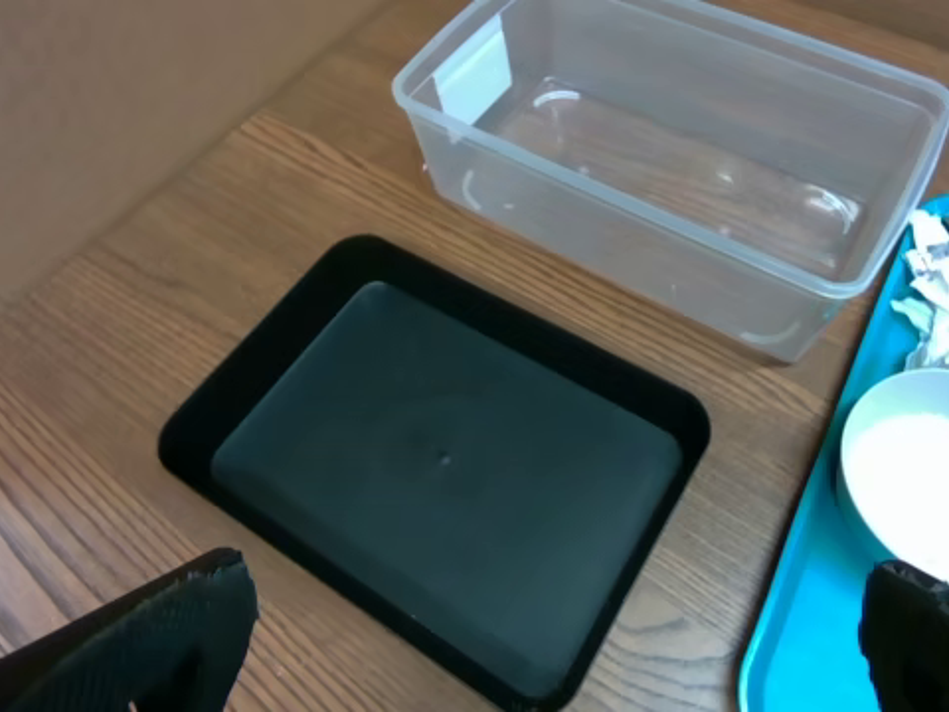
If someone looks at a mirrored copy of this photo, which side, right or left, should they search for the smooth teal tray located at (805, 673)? Left.
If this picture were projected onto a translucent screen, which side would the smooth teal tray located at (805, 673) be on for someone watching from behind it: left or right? Left.
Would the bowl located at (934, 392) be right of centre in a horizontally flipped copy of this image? No.
